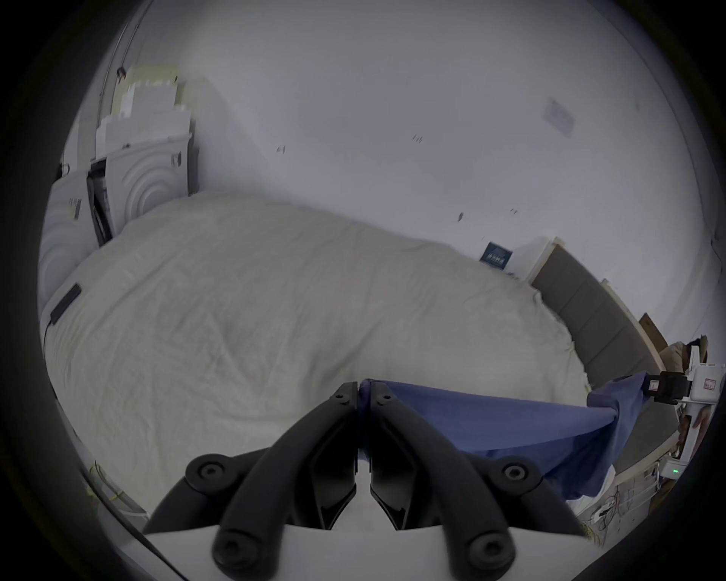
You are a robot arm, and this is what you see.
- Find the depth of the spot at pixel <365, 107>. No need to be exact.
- 29 inches
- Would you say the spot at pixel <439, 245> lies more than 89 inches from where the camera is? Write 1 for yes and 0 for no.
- 0
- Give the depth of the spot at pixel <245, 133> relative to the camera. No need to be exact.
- 33 inches
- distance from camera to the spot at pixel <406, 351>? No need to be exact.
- 18 inches
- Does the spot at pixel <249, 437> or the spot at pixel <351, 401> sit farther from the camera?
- the spot at pixel <249, 437>
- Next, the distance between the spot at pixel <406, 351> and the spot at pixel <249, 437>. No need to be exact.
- 14 inches
